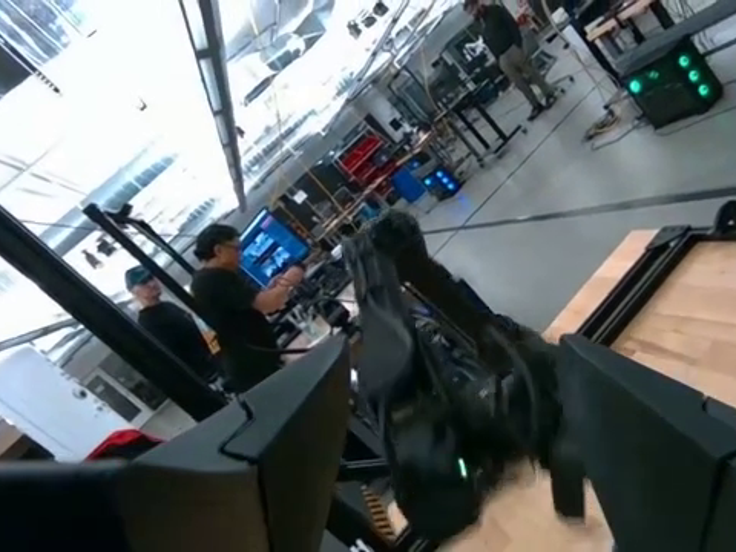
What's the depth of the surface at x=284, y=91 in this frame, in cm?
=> 481.8 cm
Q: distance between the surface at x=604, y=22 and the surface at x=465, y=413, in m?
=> 4.035 m
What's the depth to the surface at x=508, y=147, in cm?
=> 577.6 cm
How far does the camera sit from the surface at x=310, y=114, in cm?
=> 490.8 cm
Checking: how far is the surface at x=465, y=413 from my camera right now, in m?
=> 0.427 m
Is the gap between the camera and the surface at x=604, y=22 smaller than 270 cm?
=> no
